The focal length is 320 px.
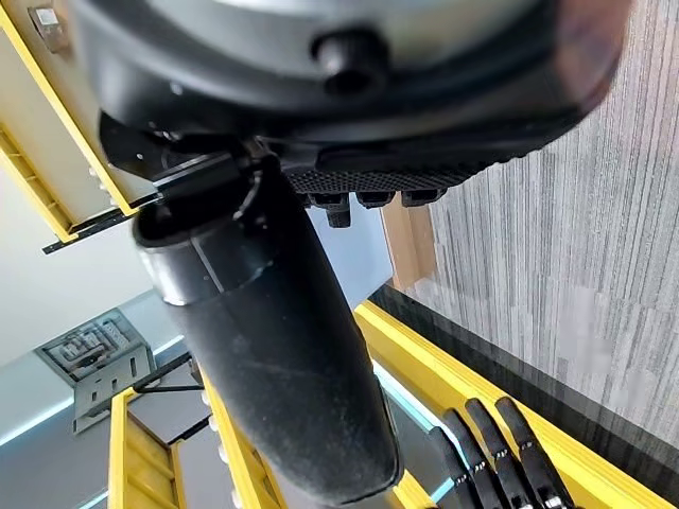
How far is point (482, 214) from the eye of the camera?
2.944 feet

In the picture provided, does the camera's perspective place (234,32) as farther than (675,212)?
No

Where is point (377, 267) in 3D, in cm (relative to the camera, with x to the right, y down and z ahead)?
(12.9, 1.5, 108.0)

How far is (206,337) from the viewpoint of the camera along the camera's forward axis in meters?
0.064

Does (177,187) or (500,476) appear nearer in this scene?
(177,187)

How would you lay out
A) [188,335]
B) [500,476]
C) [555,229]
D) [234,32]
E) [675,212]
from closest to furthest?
[234,32] → [188,335] → [500,476] → [675,212] → [555,229]

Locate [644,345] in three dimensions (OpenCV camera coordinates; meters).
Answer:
(0.680, 0.184, 0.708)

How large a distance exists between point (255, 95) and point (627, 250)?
0.830 m

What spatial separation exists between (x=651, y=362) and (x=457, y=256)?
53.8 centimetres

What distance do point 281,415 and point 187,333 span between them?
2.7 centimetres

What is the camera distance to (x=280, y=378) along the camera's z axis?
67 millimetres

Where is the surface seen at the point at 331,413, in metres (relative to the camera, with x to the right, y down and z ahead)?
(-0.002, 0.034, 0.073)

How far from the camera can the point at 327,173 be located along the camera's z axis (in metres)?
0.075

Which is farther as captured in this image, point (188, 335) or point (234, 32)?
point (188, 335)

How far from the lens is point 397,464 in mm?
85

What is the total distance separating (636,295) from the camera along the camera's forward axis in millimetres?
667

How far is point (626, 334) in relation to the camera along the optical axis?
73.2cm

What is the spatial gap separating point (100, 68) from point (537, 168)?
82.6 centimetres

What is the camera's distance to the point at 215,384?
0.070 metres

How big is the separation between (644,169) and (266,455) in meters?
0.743

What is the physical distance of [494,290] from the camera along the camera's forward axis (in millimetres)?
1015

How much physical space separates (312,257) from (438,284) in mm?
1255

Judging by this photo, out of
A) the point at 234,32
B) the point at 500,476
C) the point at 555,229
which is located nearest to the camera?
the point at 234,32
